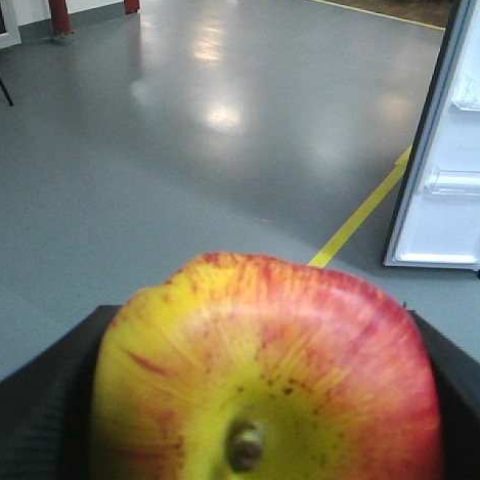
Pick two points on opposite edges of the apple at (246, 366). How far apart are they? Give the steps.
Physical size ≈ 5.8 cm
Edges: (96, 366), (429, 366)
Size in the image = 429 - 96 = 333 px
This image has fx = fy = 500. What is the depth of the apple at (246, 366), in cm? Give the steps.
Distance from the camera = focal length × physical size / size in the image = 500 × 5.8 / 333 = 8.7 cm
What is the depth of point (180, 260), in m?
1.78
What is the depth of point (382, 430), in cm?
8.4
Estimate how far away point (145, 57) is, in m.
3.33
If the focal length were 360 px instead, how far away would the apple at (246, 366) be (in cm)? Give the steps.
Distance from the camera = focal length × physical size / size in the image = 360 × 5.8 / 333 = 6.3 cm
